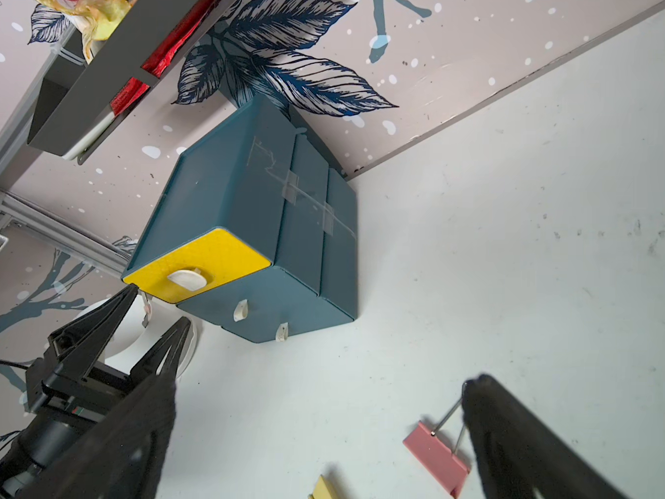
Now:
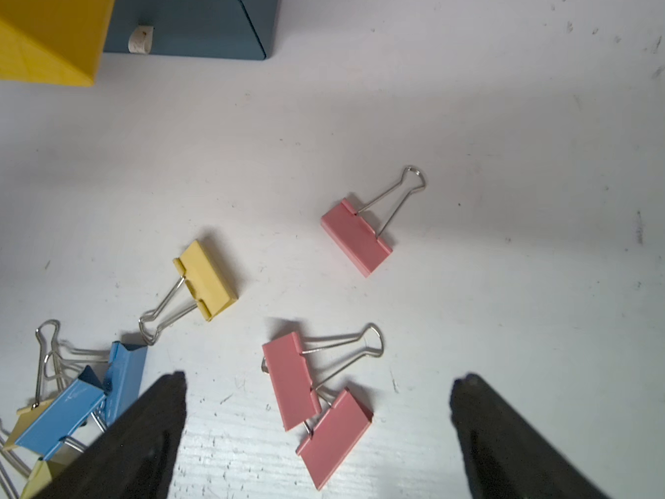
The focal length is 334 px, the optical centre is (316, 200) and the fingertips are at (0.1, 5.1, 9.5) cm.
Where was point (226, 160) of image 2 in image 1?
[337, 402]
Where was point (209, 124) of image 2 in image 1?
[325, 376]
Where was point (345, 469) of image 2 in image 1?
out of view
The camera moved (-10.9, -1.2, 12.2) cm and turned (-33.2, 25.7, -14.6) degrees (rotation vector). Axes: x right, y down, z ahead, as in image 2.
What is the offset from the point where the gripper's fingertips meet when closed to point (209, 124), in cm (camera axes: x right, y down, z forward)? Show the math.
Match in image 1: (325, 376)
Lens distortion: small
With the camera's turn undone = (325, 376) rotated by (33.2, -25.7, 14.6) degrees = (151, 151)
Shift in x = 151 - 209 = -58 px
Pixels from centre = 151 - 316 = -165 px
Depth = (focal length × move right - pixels from centre × move ahead) / shift = (334 × (-10.9) - (-165) × 12.2) / (-58) = (-3640.6 - (-2013)) / (-58) = -1627.6 / (-58) = 28.1 cm
Right of the camera ≈ -9.1 cm
Down from the camera ≈ -6.0 cm
From the fingertips = (right, down, depth) - fingertips = (-9.1, -6.0, 28.1) - (0.1, 5.1, 9.5) = (-9.2, -11.1, 18.6) cm
Between the fingers? no
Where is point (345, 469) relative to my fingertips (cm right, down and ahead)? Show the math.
Match in image 1: out of view, so can't triangulate
Depth ≈ 22.5 cm
Right of the camera ≈ 1.9 cm
Down from the camera ≈ 17.0 cm
From the fingertips = (right, down, depth) - fingertips = (1.9, 17.0, 22.5) - (0.1, 5.1, 9.5) = (1.8, 11.9, 13.0) cm
Between the fingers? no
